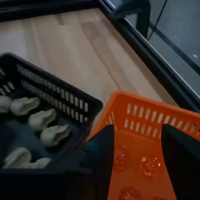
Tell me how far the end effector's fingertips are from the black tray at (x=6, y=83). Answer in centimeters. Format: JSON
Answer:
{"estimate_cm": 20.9}
